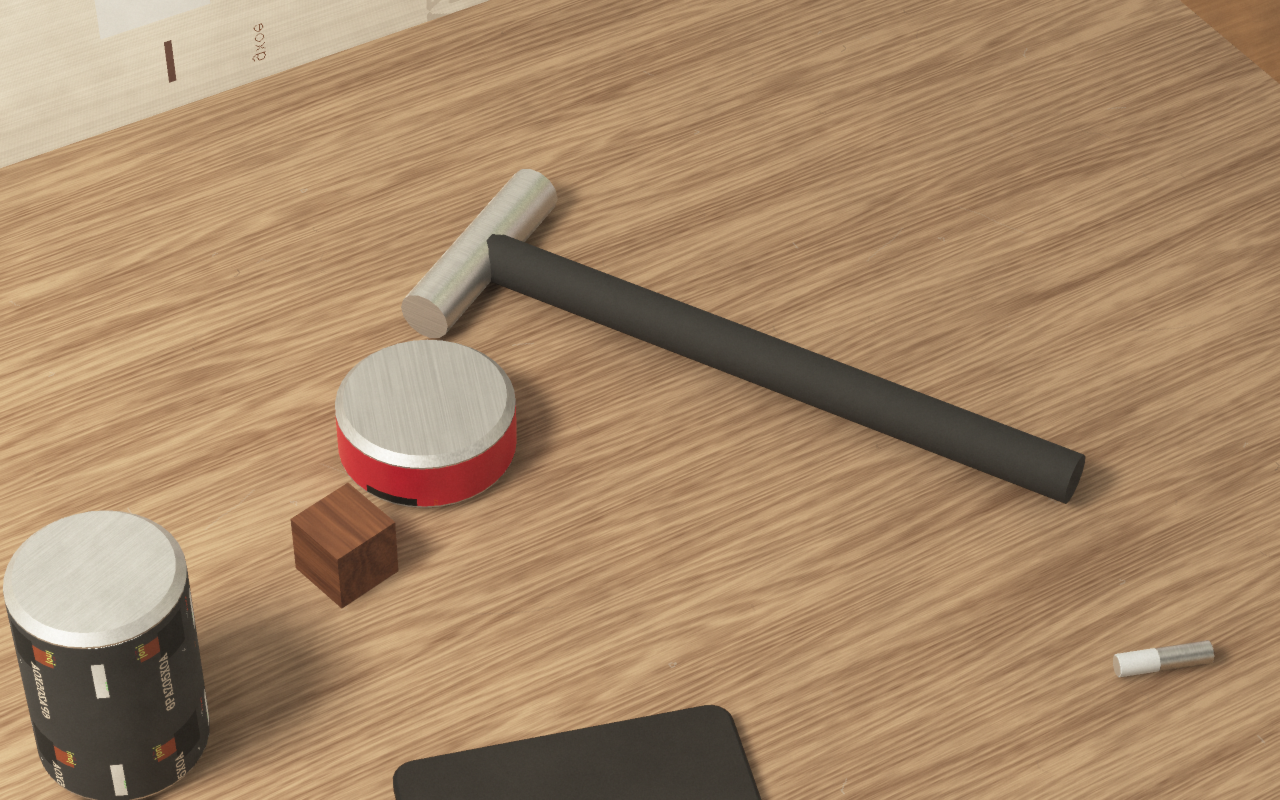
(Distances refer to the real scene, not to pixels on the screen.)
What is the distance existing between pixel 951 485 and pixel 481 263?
0.262 metres

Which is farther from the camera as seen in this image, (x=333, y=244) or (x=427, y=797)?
(x=333, y=244)

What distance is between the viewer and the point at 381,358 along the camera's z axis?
52.44 inches

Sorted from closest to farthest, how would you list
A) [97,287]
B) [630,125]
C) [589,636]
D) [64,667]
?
[64,667]
[589,636]
[97,287]
[630,125]

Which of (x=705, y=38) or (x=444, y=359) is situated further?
(x=705, y=38)

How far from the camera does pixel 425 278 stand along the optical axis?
1.388 m

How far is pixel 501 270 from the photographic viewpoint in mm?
1402

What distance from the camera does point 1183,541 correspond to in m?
1.305

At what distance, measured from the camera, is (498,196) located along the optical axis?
1.432 meters

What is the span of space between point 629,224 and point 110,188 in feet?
0.898

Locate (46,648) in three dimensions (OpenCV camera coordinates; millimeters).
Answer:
(-237, 99, 1118)

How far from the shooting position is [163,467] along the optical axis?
132.7 centimetres

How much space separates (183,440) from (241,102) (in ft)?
0.839

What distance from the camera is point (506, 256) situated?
1401mm

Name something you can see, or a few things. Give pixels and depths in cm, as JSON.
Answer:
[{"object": "can", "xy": [426, 423], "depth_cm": 130.2}]

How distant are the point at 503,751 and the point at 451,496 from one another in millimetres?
151

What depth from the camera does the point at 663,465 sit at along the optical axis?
133.4cm

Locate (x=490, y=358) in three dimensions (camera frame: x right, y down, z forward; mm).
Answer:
(-72, -20, 1338)
